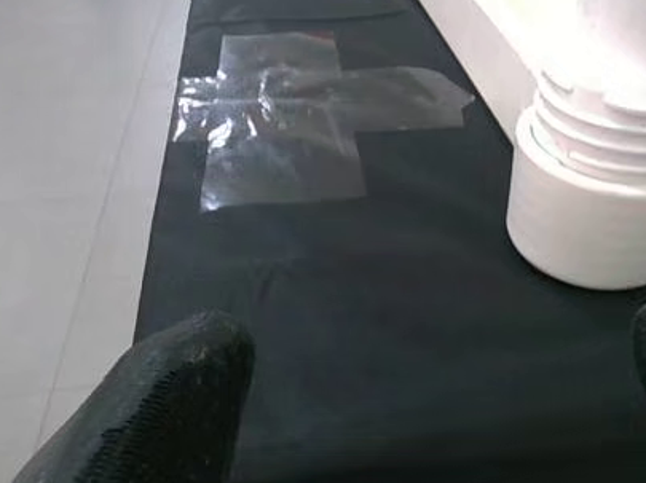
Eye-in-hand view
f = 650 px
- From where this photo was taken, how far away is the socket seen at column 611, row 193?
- 0.177 metres
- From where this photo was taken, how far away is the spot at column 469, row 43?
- 0.307 metres
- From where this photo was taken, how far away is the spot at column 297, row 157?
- 0.267 metres
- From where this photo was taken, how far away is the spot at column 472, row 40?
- 0.301 metres
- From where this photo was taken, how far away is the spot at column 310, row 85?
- 0.313 metres
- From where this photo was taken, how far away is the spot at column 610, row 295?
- 0.196 metres
